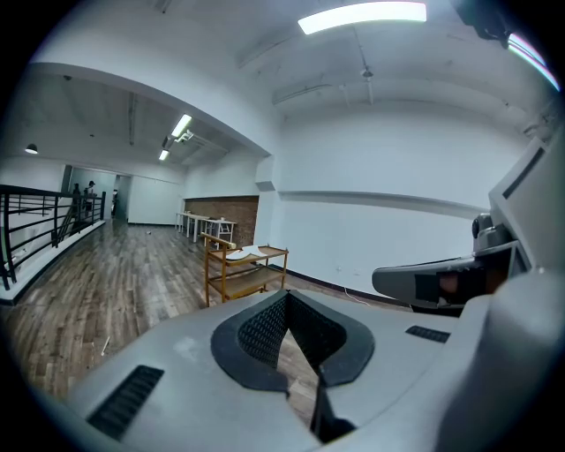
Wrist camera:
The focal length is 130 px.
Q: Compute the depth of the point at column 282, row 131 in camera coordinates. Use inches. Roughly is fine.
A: approximately 95 in
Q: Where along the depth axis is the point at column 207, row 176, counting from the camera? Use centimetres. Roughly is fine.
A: approximately 416 cm
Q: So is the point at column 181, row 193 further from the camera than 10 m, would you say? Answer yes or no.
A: no
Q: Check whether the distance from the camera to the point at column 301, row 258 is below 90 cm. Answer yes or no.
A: no
